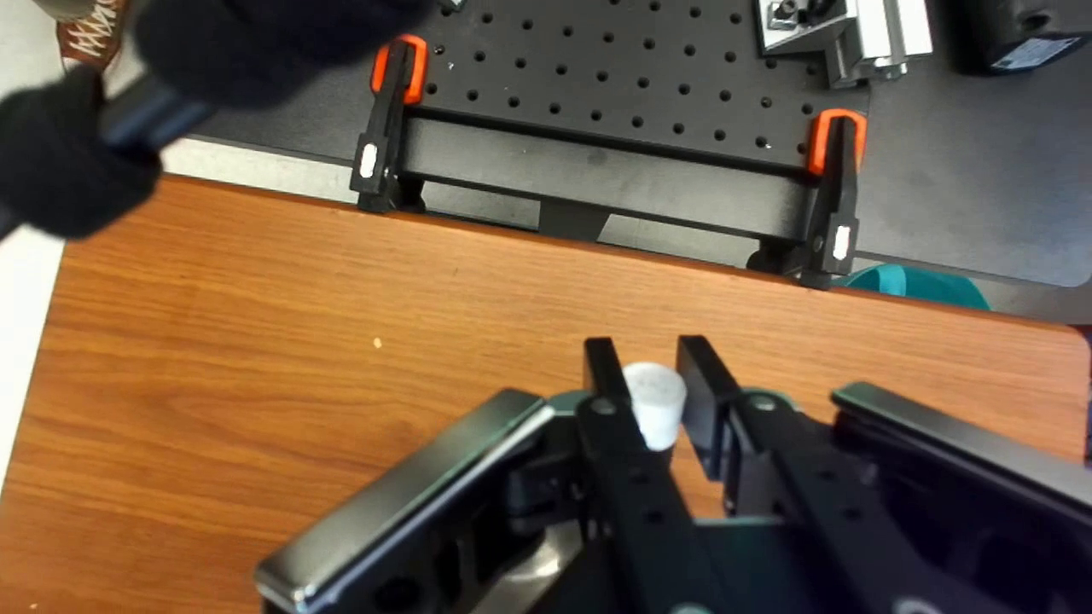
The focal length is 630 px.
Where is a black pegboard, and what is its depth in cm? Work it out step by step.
Pixel: (638, 75)
Edge pixels: (429, 46), (868, 96)
Apparent span = sqrt((868 - 429)^2 + (96 - 46)^2) = 442 px
Physical span ≈ 27.1 cm
Distance from the camera = focal length * physical span / apparent span = 630 * 27.1 / 442 = 38.6 cm
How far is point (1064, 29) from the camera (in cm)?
35.2
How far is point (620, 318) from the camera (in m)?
0.362
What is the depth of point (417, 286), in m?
0.361
